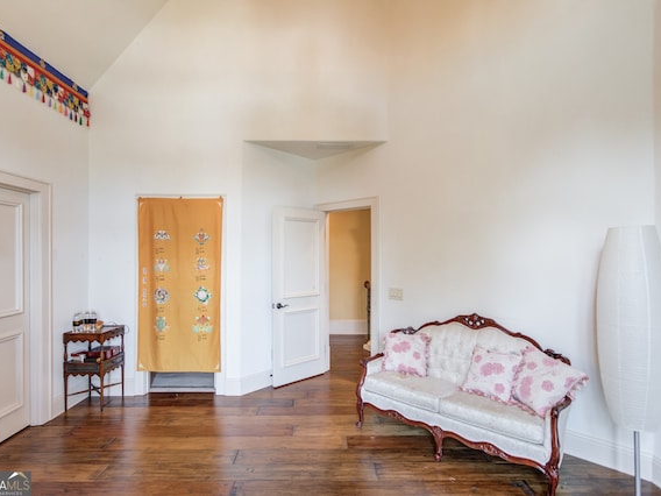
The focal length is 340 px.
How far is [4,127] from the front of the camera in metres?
2.69

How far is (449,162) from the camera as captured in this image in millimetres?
3308

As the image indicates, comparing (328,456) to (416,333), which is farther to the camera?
(416,333)

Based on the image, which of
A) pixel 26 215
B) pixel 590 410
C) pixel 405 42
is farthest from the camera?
pixel 405 42

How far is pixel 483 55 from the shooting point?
10.1 ft

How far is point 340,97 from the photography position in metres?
3.72

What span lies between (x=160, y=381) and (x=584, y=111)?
5.02 metres

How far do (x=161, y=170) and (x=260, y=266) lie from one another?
150 centimetres

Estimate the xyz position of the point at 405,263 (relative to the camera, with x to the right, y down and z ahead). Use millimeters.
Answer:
(815, 170, 3647)

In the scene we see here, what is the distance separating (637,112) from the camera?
235cm

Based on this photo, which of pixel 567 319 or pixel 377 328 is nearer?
pixel 567 319

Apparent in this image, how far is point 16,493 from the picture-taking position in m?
1.74

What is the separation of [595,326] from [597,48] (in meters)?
2.05

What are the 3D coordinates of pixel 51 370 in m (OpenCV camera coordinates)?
(-2.64, 1.16, 3.18)

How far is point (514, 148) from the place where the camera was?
2.89m

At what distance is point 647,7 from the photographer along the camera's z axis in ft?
7.49

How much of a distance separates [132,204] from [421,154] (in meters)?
3.17

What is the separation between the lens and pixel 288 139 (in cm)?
372

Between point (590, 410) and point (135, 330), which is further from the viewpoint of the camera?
point (135, 330)

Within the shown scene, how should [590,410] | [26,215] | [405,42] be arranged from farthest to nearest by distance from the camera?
[405,42], [26,215], [590,410]

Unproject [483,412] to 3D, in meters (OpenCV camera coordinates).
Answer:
(1.07, 1.15, 2.36)

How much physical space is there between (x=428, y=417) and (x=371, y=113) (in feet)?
10.1

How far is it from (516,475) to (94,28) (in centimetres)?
514
